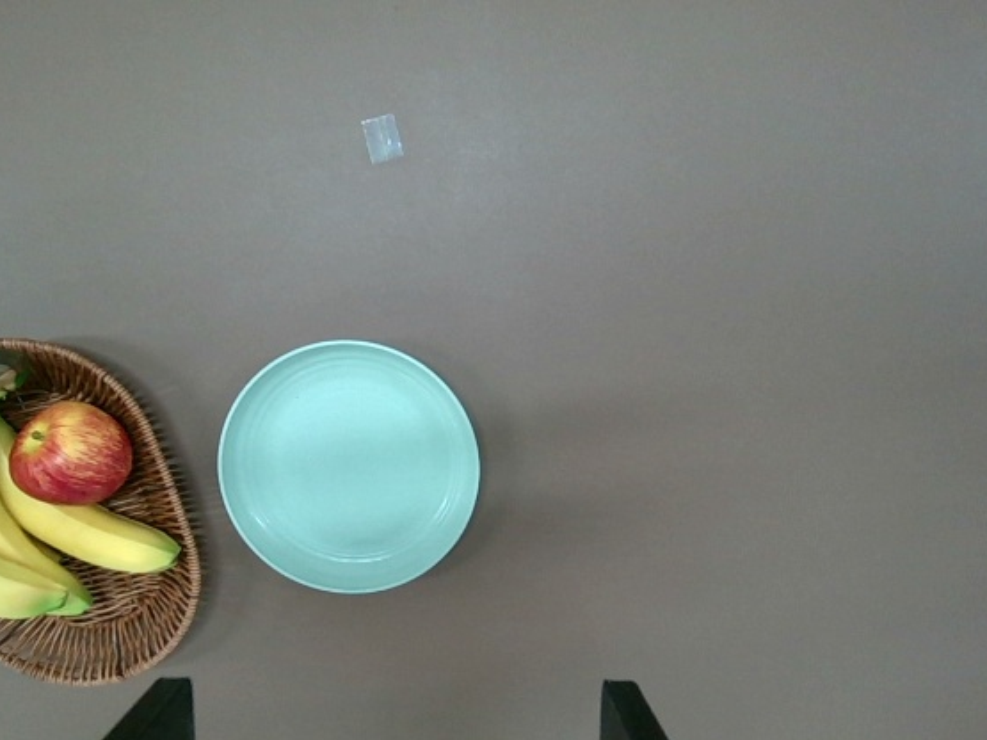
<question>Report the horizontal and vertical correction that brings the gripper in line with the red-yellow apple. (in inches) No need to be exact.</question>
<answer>10 in left and 1 in up, then it's aligned.</answer>
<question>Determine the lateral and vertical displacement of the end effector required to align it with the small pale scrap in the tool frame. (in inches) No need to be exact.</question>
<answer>Just 1 in left and 10 in up.</answer>
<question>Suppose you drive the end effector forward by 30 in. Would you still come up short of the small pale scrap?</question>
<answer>No.</answer>
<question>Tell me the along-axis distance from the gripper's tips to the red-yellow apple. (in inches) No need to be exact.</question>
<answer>12 in along the approach axis.</answer>
